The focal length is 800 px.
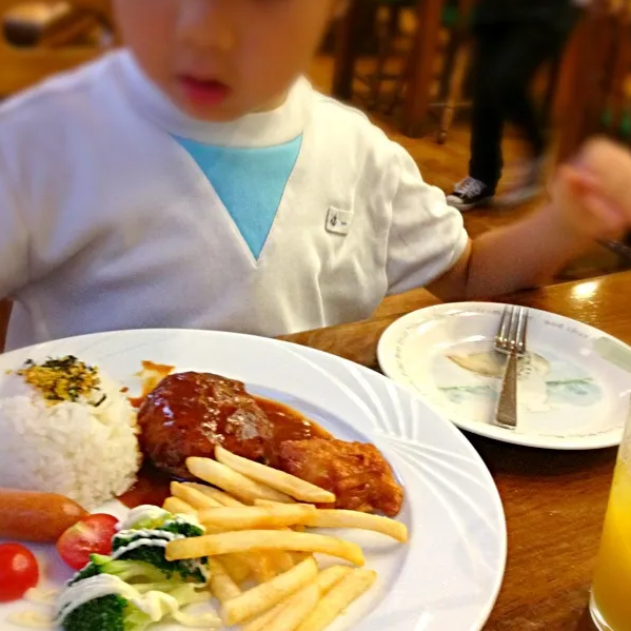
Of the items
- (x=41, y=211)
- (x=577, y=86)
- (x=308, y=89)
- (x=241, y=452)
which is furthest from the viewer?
(x=241, y=452)

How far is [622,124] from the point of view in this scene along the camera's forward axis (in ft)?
0.84

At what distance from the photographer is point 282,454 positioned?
541 mm

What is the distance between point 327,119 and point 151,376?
0.78 feet

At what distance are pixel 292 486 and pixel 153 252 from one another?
0.20 meters

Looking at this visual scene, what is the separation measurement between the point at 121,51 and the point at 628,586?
1.17ft

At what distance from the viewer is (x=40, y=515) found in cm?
47

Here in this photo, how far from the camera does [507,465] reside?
1.82ft

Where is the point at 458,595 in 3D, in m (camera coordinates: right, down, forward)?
(0.08, 0.15, 0.42)

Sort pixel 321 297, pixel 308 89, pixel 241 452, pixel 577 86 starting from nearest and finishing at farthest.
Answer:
pixel 577 86, pixel 308 89, pixel 241 452, pixel 321 297

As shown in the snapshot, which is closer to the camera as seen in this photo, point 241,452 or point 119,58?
point 119,58

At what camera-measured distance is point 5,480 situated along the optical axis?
0.51 metres

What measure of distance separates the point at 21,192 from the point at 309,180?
0.97 ft

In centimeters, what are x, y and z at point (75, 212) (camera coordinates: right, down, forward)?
(-12, -5, 40)

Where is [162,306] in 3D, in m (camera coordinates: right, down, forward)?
(-0.12, -0.01, 0.63)

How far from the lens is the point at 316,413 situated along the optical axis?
60 cm

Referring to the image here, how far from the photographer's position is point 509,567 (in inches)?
18.1

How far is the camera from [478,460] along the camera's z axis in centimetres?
52

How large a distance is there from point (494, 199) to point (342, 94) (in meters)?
0.07

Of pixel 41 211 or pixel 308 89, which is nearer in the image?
pixel 308 89

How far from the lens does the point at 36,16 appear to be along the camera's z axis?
0.77 feet

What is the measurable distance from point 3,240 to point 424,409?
1.04 ft
